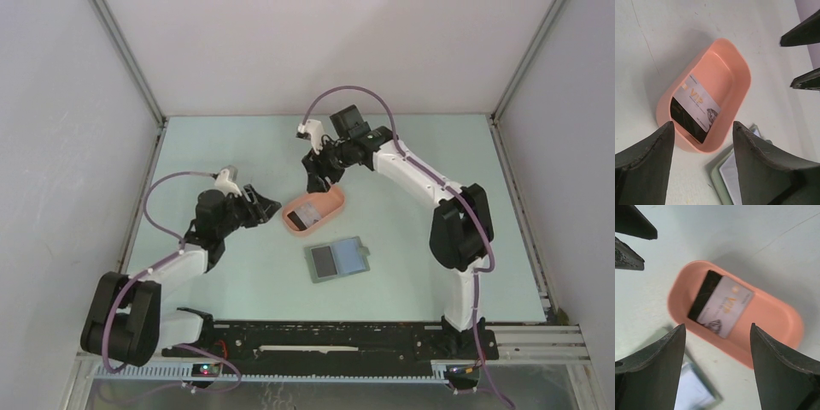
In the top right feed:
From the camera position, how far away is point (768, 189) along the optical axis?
6.7cm

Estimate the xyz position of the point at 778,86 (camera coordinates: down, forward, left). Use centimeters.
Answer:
(-4.2, 49.5, -15.9)

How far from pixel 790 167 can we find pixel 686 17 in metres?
0.313

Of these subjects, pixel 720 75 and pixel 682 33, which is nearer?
pixel 682 33

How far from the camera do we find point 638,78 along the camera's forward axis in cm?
23.2

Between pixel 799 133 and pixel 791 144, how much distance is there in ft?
0.213

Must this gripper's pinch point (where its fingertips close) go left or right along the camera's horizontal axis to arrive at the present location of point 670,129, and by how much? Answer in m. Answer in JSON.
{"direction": "left", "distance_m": 0.021}

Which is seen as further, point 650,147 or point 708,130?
point 708,130

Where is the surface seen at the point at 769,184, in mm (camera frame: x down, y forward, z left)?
(29, 66, -18)

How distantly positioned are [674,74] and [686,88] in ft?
0.092

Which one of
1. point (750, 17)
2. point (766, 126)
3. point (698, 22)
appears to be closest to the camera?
point (698, 22)

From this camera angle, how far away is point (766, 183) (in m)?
0.070

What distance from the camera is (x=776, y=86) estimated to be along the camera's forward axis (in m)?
0.487

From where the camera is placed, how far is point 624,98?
214mm

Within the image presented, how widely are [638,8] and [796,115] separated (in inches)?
18.48

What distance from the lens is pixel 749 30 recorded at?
0.449 metres

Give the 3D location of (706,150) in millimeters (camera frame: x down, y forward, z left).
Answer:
(65, 247, 15)

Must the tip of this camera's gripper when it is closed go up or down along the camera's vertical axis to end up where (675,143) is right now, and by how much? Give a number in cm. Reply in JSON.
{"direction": "down", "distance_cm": 3.7}

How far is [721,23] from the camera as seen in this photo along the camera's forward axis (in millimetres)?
378

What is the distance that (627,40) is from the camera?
0.231 m

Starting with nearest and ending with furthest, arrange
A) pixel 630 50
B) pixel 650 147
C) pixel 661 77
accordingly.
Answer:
pixel 650 147
pixel 630 50
pixel 661 77

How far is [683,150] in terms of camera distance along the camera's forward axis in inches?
9.90

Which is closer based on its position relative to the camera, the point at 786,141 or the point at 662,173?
the point at 662,173

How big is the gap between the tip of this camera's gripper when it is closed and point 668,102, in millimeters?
80

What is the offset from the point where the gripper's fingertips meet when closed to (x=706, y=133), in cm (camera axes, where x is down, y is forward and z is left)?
(3.0, 13.4, 0.6)

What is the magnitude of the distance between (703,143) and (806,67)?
22.10 inches

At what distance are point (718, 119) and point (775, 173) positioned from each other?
240 millimetres
